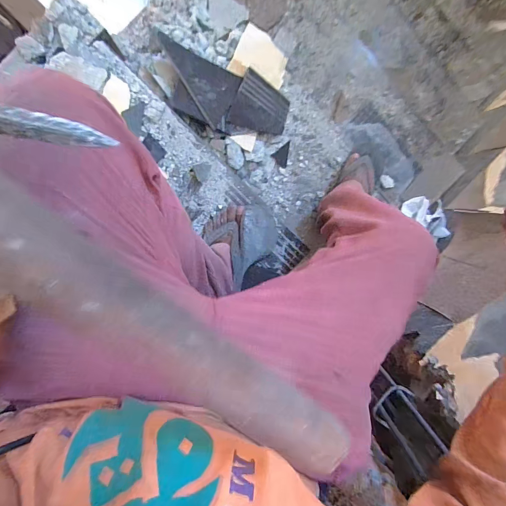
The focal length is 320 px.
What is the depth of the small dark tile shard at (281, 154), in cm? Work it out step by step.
Opposite edges: (271, 158), (290, 142)
True span: about 6.4 cm
Apparent span = sqrt((290 - 271)^2 + (158 - 142)^2) = 25 px
Distance = focal length * true span / apparent span = 320 * 6.4 / 25 = 81.9 cm
